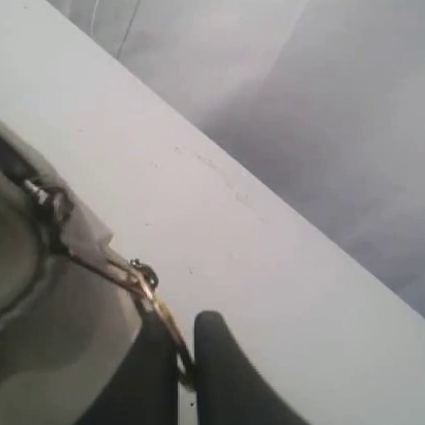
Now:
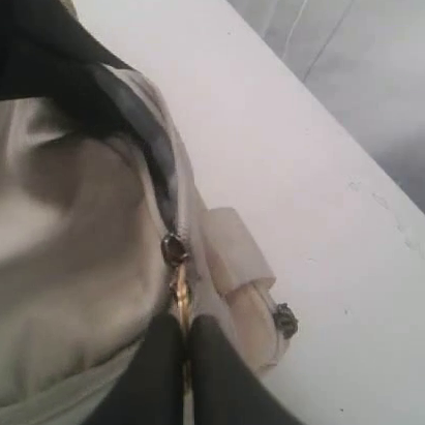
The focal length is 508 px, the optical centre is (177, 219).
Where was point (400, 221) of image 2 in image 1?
[228, 179]
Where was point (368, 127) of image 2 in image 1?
[185, 100]
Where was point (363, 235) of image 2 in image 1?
[196, 195]
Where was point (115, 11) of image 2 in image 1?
out of view
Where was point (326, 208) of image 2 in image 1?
[155, 173]
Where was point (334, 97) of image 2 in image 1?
[148, 75]
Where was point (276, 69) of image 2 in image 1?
[83, 43]
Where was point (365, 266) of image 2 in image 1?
[202, 224]
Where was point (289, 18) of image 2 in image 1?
out of view
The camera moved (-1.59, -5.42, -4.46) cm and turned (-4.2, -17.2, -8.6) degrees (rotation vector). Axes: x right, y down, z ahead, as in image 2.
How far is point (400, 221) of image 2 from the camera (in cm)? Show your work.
Same point in image 1: (228, 179)
Lens distortion: small
With the camera's turn undone = (228, 179) rotated by (4.2, 17.2, 8.6) degrees = (402, 157)
Disparity in y = 157 - 221 = -64 px
Pixels from centre = 157 - 219 = -62 px
Depth = (focal length × move down - pixels from centre × move ahead) / disparity = (508 × (-5.42) - (-62) × (-4.46)) / (-64) = (-2753.36 - 276.52) / (-64) = -3029.88 / (-64) = 47.3 cm
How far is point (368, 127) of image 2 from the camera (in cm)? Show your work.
Same point in image 1: (185, 100)
Lens distortion: small
With the camera's turn undone = (185, 100) rotated by (4.2, 17.2, 8.6) degrees = (367, 66)
Disparity in y = 66 - 127 = -61 px
Pixels from centre = 66 - 219 = -153 px
Depth = (focal length × move down - pixels from centre × move ahead) / disparity = (508 × (-5.42) - (-153) × (-4.46)) / (-61) = (-2753.36 - 682.38) / (-61) = -3435.74 / (-61) = 56.3 cm
